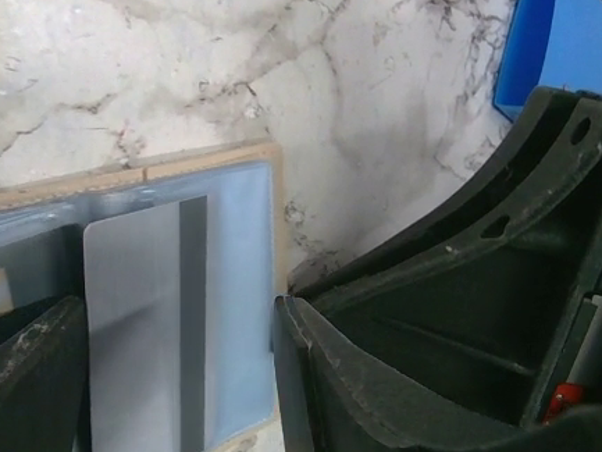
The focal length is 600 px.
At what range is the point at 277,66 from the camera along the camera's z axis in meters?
0.205

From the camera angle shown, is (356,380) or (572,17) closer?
(356,380)

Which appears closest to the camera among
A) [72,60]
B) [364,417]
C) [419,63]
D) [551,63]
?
[364,417]

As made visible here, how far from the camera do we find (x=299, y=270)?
0.760 ft

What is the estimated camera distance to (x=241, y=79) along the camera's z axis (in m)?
0.193

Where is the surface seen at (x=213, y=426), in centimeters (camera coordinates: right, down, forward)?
(-2.9, 6.7, 19.8)

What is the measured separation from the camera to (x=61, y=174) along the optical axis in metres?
0.149

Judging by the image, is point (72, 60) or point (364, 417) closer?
point (364, 417)

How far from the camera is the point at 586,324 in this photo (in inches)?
6.96

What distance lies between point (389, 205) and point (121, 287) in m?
0.150

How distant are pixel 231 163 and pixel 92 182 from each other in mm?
52

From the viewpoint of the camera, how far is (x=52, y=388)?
106 millimetres

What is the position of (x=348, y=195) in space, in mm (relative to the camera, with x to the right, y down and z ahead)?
(18, -12, 248)

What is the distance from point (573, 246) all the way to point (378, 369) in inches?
3.85

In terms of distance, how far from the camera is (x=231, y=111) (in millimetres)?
192

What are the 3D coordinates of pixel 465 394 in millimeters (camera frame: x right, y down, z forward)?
(50, 53, 196)

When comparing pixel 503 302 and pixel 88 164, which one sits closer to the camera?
pixel 88 164

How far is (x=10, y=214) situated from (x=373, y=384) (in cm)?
9.5

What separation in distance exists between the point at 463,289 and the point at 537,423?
0.141 ft

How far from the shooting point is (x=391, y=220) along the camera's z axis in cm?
27.6

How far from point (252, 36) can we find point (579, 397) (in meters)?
0.146

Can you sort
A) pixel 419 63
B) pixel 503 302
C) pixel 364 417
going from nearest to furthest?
pixel 364 417, pixel 503 302, pixel 419 63

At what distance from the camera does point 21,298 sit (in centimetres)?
13.4
